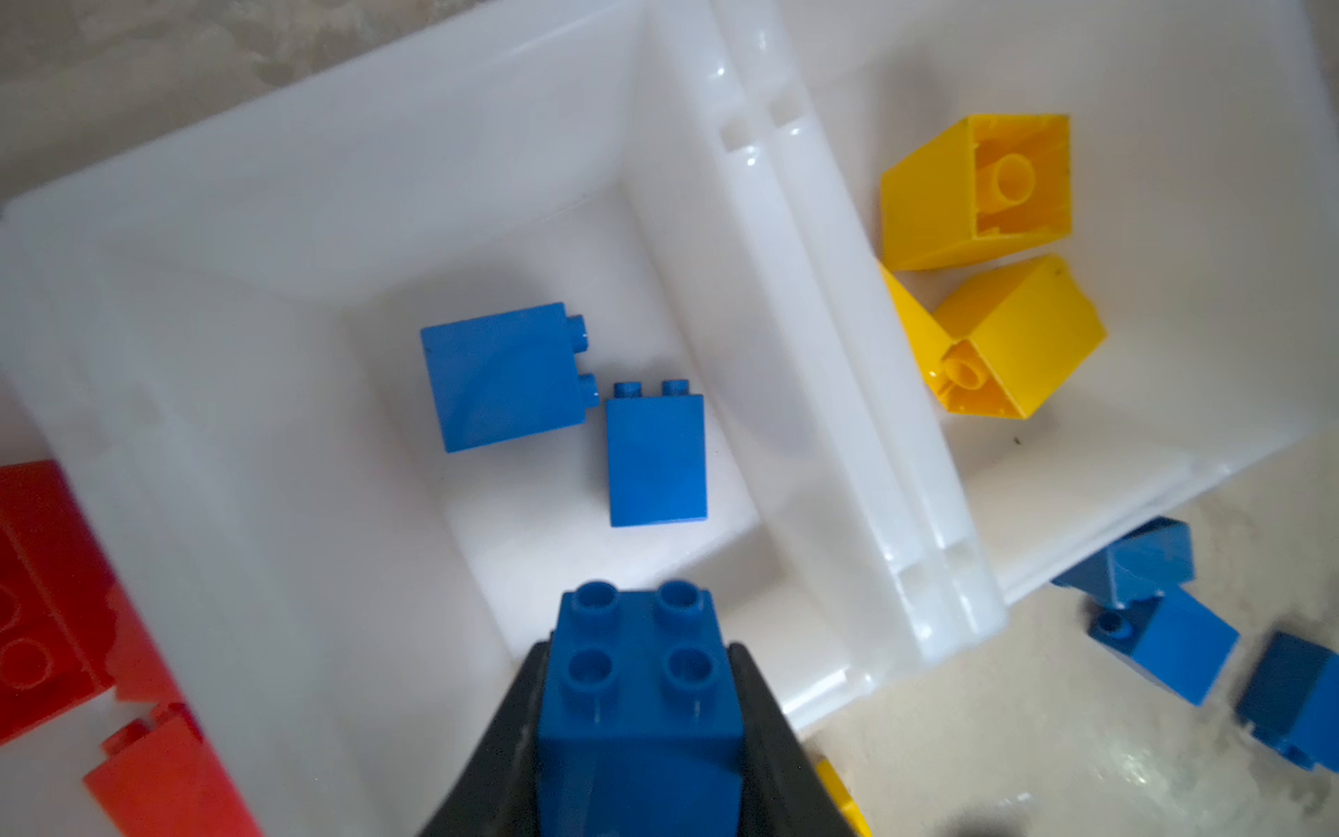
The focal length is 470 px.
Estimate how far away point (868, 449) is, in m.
0.090
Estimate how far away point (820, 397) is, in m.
0.090
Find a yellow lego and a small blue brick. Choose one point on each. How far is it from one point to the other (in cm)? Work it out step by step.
Yellow lego: at (973, 199), depth ~ 13.3 cm
Small blue brick: at (1169, 635), depth ~ 17.7 cm
Gap across the image ~ 17.2 cm
Depth gap = 17.7 - 13.3 = 4.4 cm
Distance = sqrt(gap across the image**2 + depth gap**2) = sqrt(17.2**2 + 4.4**2) = 17.8 cm
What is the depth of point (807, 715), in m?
0.127
